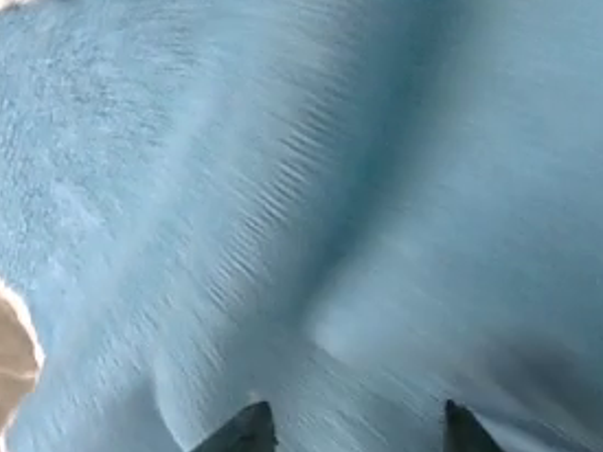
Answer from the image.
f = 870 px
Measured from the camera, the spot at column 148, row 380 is 0.226 m away.
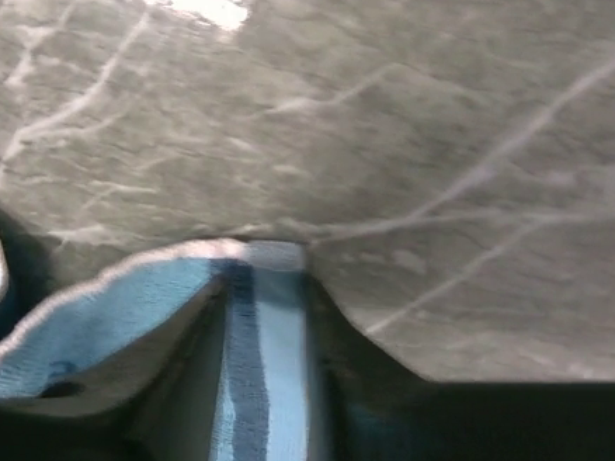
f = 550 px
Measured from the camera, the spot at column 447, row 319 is 0.151 m away.
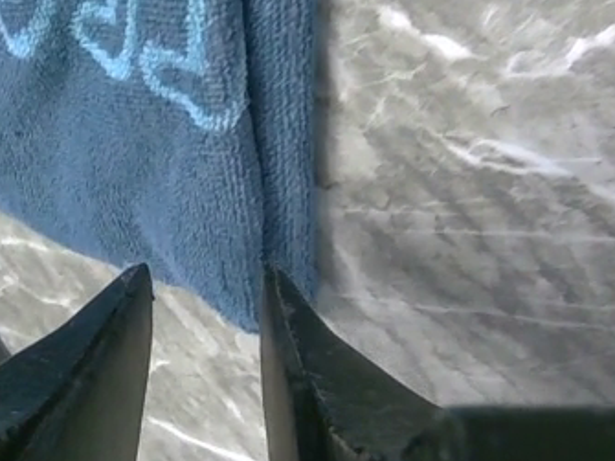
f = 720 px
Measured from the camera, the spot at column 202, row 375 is 0.245 m away.
